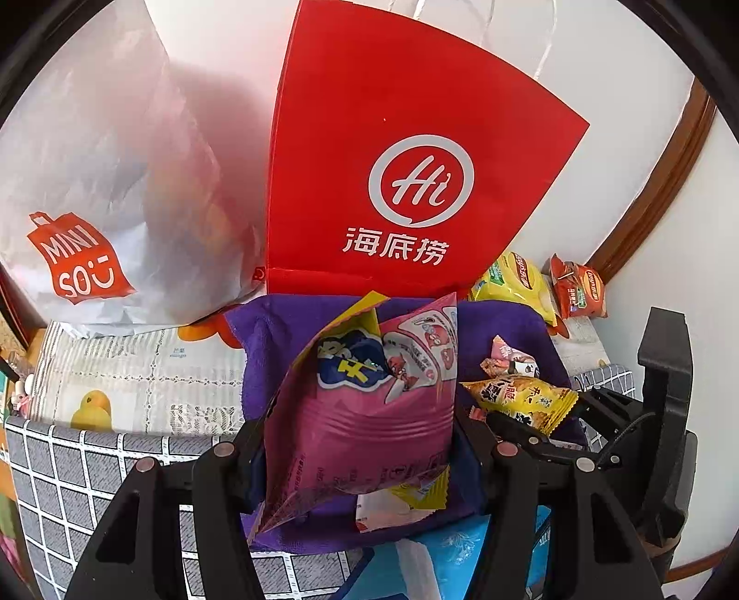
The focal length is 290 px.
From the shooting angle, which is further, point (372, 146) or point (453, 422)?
point (372, 146)

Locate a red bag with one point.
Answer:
(407, 161)

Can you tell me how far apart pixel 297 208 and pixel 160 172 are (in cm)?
10.6

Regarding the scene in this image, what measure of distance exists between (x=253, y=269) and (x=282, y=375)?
11.6cm

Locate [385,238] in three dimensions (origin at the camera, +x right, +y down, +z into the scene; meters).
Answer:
(0.014, -0.053, 0.240)

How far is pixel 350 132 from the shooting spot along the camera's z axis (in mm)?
161

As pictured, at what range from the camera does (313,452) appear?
0.073 meters

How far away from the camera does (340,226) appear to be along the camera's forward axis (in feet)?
0.738

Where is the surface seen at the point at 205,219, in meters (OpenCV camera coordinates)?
(-0.121, -0.062, 0.180)

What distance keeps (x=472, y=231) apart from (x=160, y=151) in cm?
25.1

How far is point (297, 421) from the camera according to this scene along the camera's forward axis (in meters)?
0.079

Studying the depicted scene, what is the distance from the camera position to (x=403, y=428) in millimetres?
75

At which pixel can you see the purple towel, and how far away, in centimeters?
[262, 350], 21.0 centimeters

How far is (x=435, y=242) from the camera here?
24.9 cm

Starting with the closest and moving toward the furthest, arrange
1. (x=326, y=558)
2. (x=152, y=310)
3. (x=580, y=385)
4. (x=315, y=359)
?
(x=315, y=359), (x=326, y=558), (x=152, y=310), (x=580, y=385)

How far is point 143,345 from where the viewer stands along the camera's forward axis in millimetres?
207

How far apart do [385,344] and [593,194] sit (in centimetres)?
53.4

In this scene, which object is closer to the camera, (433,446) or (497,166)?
(433,446)

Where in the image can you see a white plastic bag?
(115, 184)

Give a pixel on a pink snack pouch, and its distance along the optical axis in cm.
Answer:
(369, 407), 7.4 cm

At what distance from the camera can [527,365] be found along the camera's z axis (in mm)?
235

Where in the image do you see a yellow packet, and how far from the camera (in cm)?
(522,397), 17.6 cm
